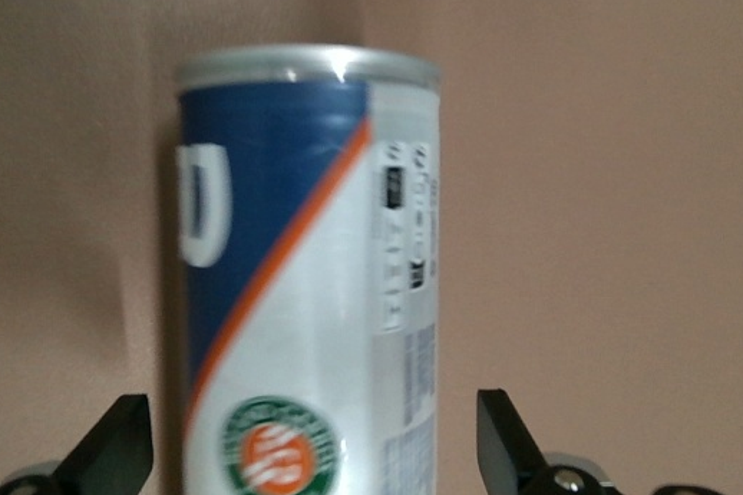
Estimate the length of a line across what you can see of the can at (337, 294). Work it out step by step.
Real size: about 6.7 cm
Opposite edges: (185, 294), (436, 294)
Size in pixels = 436 - 185 = 251 px
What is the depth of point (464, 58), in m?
0.23
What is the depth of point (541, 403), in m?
0.25
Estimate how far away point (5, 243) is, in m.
0.17
